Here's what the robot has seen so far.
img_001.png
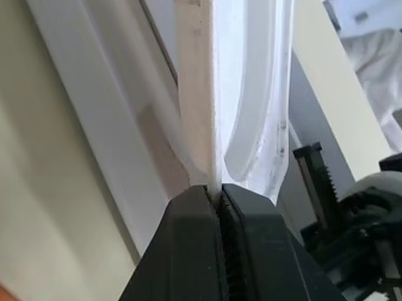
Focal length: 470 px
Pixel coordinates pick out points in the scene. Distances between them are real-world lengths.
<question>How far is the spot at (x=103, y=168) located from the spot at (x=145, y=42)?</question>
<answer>roughly 9.4cm</answer>
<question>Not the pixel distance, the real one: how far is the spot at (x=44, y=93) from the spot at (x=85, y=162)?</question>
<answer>roughly 3.0cm</answer>
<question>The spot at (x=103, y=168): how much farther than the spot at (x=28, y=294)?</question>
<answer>roughly 4.8cm</answer>
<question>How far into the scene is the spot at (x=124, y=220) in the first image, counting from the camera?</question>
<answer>roughly 18.2cm</answer>
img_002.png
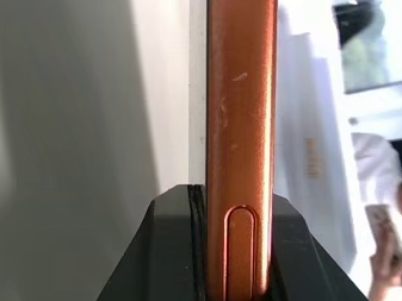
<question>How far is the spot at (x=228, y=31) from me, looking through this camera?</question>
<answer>roughly 6.9cm</answer>
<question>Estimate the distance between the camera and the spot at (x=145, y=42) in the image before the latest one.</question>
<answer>roughly 24.9cm</answer>
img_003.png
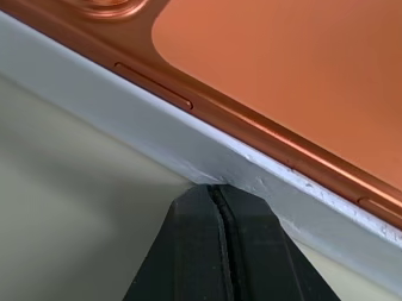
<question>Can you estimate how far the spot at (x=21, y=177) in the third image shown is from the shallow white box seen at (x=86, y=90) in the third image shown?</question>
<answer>roughly 2.2cm</answer>
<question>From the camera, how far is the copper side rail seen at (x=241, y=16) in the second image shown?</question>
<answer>roughly 6.9cm</answer>
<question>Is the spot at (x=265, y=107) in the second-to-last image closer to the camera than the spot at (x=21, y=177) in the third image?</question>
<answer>yes</answer>
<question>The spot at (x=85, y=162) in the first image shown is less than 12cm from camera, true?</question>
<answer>no</answer>
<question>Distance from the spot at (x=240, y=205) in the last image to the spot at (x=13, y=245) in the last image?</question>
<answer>roughly 4.3cm</answer>
